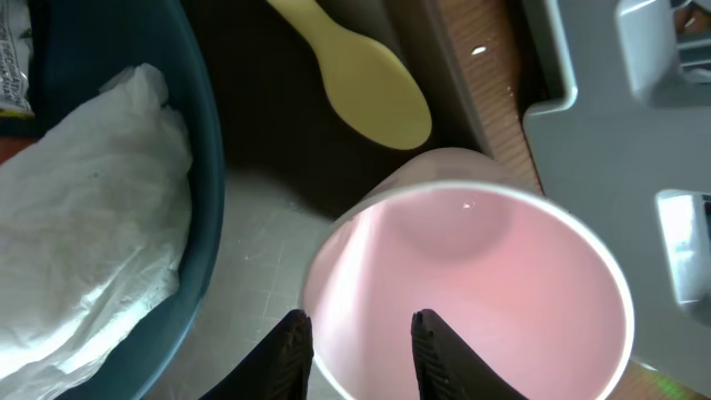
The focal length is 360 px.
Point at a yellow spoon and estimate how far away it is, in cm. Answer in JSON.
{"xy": [376, 98], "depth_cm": 14.6}
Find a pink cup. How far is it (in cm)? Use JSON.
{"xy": [452, 245], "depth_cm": 14.5}
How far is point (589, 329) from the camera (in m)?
0.094
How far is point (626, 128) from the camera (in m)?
0.131
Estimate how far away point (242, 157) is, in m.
0.146
